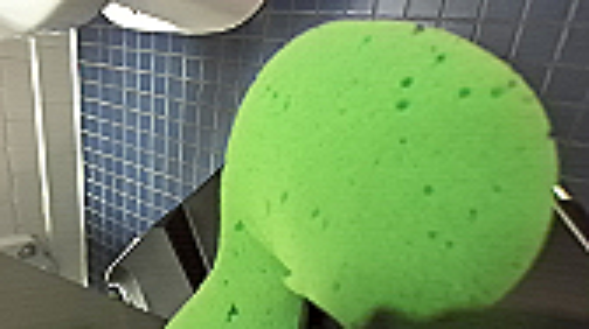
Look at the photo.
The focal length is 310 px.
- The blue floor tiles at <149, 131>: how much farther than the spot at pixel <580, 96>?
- 41.0 cm
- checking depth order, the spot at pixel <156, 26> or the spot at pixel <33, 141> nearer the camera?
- the spot at pixel <156, 26>
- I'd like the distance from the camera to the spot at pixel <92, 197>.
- 101.8 cm
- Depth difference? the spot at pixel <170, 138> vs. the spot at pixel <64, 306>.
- 59.8 cm
